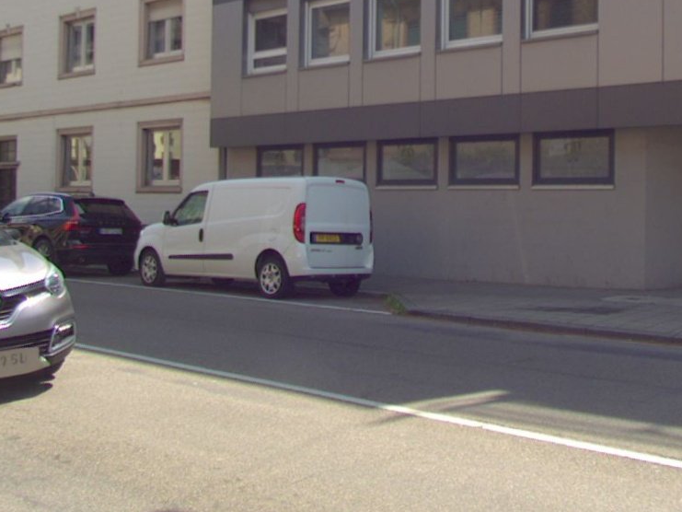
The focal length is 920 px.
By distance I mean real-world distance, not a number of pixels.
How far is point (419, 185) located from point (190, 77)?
729 centimetres

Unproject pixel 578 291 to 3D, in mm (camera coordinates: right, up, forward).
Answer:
(3735, -545, 14315)

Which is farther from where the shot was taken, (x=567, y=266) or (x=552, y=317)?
(x=567, y=266)

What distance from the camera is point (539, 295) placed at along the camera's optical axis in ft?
45.6

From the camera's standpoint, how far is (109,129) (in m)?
23.7

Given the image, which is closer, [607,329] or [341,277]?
[607,329]

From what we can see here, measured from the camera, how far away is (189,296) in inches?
596

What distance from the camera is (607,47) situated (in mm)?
13399

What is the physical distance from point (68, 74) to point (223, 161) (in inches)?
296

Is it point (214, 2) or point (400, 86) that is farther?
point (214, 2)

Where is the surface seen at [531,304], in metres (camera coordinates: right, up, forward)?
(2.64, -0.64, 12.61)

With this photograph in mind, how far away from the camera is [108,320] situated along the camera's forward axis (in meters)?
11.5

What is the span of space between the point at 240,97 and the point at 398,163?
4280 mm

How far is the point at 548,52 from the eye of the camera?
555 inches

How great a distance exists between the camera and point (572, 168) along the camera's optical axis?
14489 mm

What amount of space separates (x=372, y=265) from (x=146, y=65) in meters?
10.5

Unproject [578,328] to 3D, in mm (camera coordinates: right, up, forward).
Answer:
(2632, -769, 10105)

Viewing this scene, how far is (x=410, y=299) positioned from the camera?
1388cm

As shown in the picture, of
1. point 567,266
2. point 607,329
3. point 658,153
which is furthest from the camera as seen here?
point 567,266

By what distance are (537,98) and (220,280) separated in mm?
5788

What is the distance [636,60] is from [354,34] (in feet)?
19.0

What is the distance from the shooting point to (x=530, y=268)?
15.1 m

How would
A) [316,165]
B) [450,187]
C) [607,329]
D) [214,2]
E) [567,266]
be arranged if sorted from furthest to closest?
[214,2] → [316,165] → [450,187] → [567,266] → [607,329]
